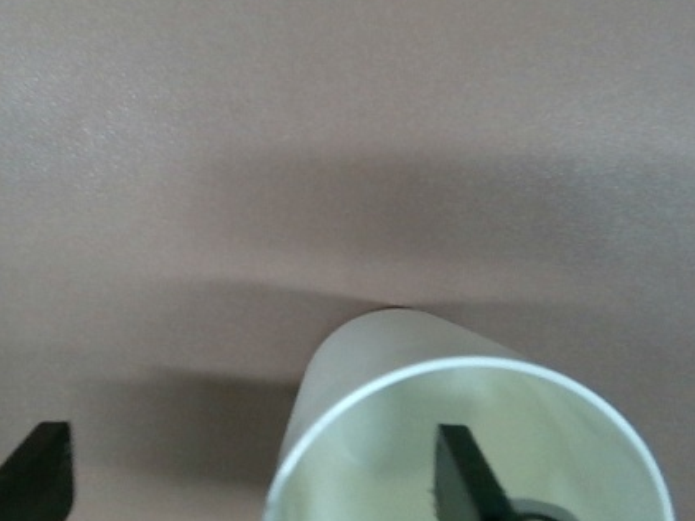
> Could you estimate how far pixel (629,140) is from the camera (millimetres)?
200
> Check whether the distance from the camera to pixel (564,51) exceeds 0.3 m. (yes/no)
no
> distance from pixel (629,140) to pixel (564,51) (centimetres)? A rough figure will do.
3
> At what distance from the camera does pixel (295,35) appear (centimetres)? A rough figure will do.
19
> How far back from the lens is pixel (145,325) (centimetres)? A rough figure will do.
19
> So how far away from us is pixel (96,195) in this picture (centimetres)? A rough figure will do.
19
